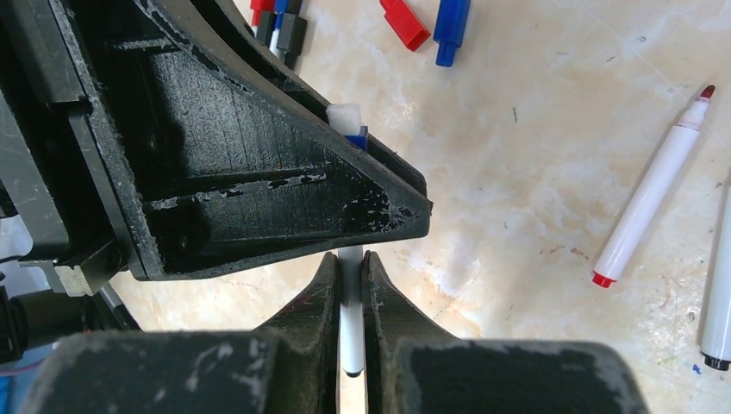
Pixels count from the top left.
How far ahead along the tool axis is the red cap at (407, 26) from the TCP? Answer: 122 millimeters
the red-tipped white pen at (656, 183) or the thin white pen barrel at (348, 254) closer to fingers Answer: The thin white pen barrel
Sideways, where's the red cap at (407, 26) compared to the fingertips? Answer: 26 millimeters right
